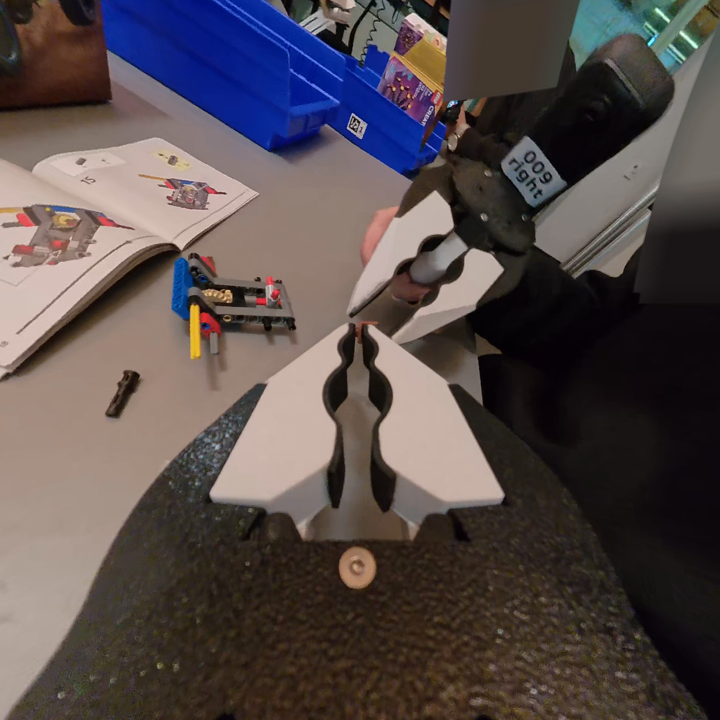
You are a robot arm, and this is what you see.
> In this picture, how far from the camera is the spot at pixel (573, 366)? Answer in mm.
280 millimetres
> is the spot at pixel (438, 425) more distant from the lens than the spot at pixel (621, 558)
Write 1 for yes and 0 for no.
0
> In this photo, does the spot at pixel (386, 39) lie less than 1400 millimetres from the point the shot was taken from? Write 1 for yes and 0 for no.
0
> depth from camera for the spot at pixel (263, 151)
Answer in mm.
382 millimetres
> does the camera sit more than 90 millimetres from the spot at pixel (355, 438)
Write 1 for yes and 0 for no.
1
